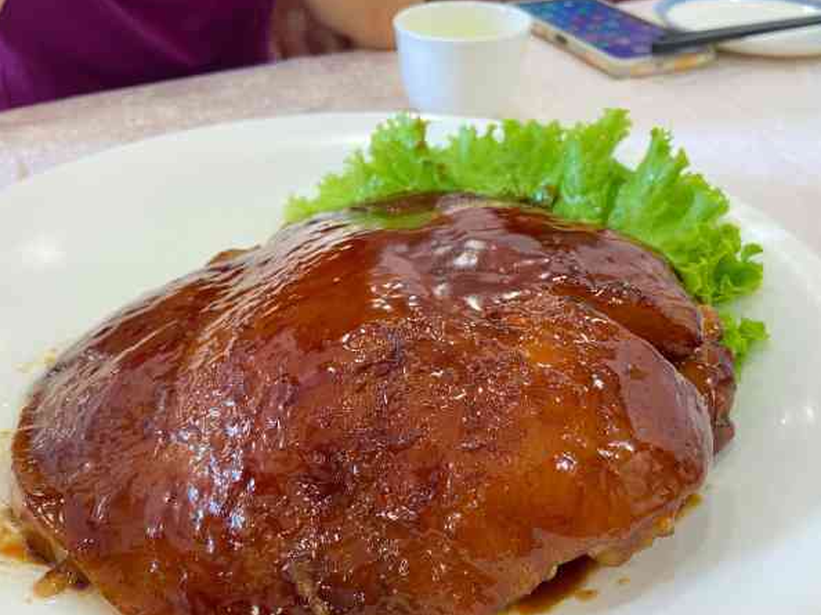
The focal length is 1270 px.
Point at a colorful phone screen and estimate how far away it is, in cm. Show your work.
Pixel: (597, 25)
Endpoints: (516, 4), (653, 42)
Size in pixels = √((653 - 516)² + (42 - 4)²) = 142 px
True size ≈ 9.0 cm
Distance = focal length · true size / size in pixels = 1270 · 9.0 / 142 = 80.5 cm
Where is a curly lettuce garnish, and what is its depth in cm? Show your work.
Pixel: (567, 192)
Endpoints: (372, 143), (758, 246)
Size in pixels = √((758 - 372)² + (246 - 143)²) = 400 px
True size ≈ 17.3 cm
Distance = focal length · true size / size in pixels = 1270 · 17.3 / 400 = 54.9 cm
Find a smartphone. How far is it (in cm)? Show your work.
Pixel: (607, 36)
Endpoints: (516, 4), (704, 64)
Size in pixels = √((704 - 516)² + (64 - 4)²) = 197 px
True size ≈ 12.3 cm
Distance = focal length · true size / size in pixels = 1270 · 12.3 / 197 = 79.3 cm
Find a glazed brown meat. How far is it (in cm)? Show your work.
Pixel: (373, 427)
Endpoints: (25, 505), (727, 355)
Size in pixels = √((727 - 25)² + (505 - 355)²) = 718 px
True size ≈ 24.6 cm
Distance = focal length · true size / size in pixels = 1270 · 24.6 / 718 = 43.5 cm
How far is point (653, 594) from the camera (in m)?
0.43
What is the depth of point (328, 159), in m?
0.60
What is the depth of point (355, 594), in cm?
42.3
